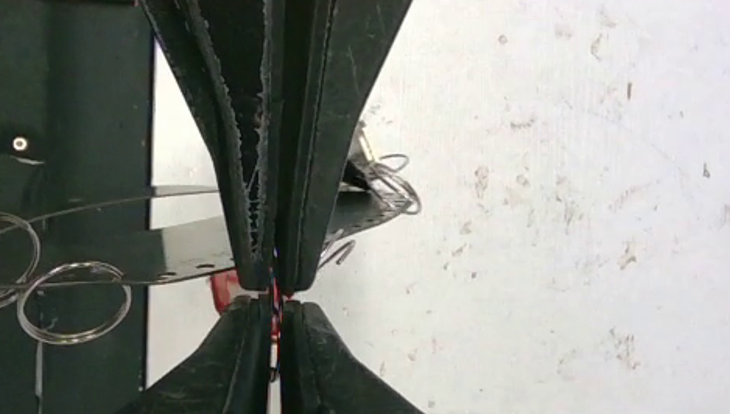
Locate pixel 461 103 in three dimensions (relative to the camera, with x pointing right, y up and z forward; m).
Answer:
(0.065, 0.072, 0.481)

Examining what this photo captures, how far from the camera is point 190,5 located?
0.096 m

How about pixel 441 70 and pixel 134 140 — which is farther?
pixel 441 70

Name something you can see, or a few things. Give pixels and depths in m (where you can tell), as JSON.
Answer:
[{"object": "black base plate", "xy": [30, 87], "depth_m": 0.381}, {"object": "keyring", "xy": [133, 204]}]

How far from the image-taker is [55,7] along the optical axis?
0.387m

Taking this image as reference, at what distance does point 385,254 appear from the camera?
46.2 centimetres

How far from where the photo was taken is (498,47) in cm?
49.1

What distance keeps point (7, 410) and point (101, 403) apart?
55 millimetres

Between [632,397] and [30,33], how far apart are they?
493 millimetres

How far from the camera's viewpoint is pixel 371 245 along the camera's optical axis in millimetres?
458

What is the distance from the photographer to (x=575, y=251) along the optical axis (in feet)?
1.684

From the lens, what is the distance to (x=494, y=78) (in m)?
0.490

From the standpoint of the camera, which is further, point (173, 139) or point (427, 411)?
point (427, 411)

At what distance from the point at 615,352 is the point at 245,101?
1.587 feet

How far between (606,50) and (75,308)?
1.357 feet

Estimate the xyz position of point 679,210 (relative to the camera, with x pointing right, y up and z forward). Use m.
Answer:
(0.238, -0.003, 0.545)

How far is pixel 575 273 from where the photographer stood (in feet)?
1.684

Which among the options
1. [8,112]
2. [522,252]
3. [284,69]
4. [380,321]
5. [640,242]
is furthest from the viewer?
[640,242]
